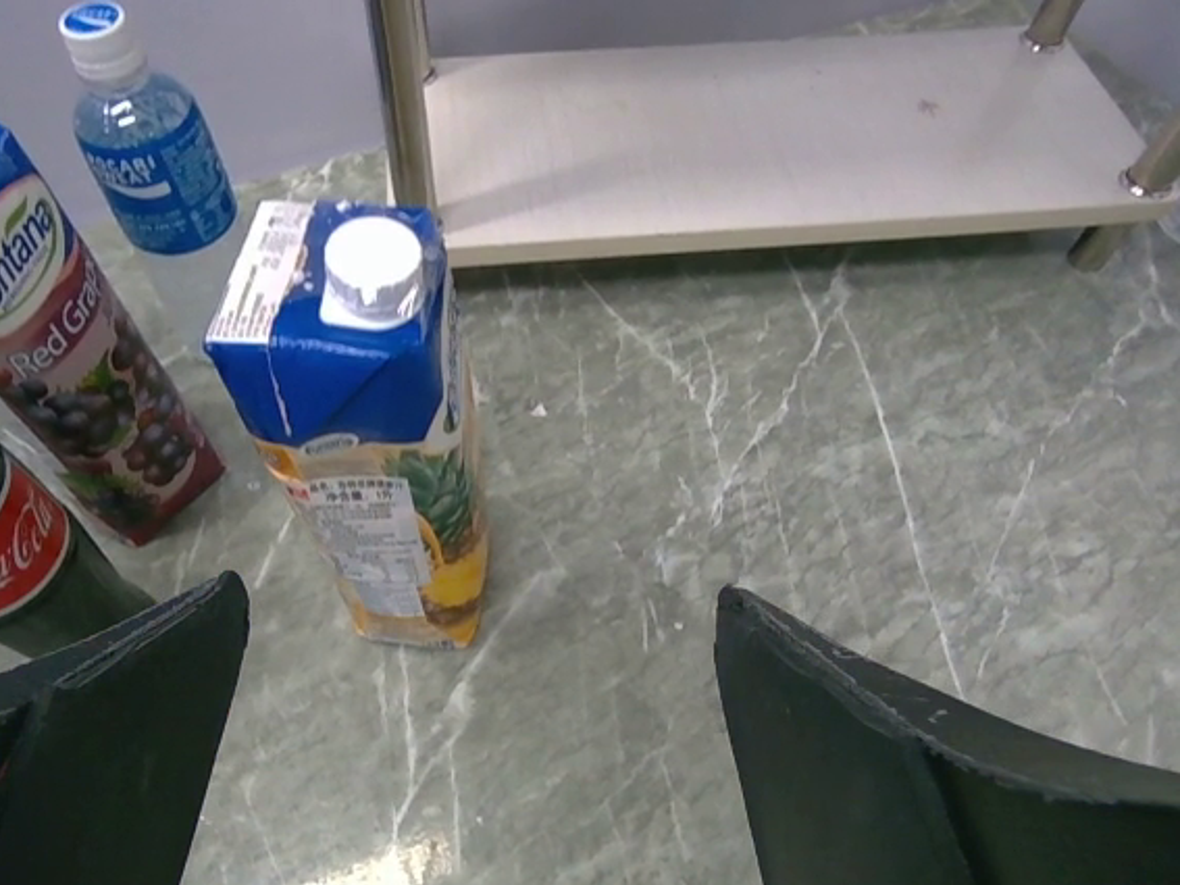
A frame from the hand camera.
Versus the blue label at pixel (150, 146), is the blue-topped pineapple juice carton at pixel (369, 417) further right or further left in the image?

right

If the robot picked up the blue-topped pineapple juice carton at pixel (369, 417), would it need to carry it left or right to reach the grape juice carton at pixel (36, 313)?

left

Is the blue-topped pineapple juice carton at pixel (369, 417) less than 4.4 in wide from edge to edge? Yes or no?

yes

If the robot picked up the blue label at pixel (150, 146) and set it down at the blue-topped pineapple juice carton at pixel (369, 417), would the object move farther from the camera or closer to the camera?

closer

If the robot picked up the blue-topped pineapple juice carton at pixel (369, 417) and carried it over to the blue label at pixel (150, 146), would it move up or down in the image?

up

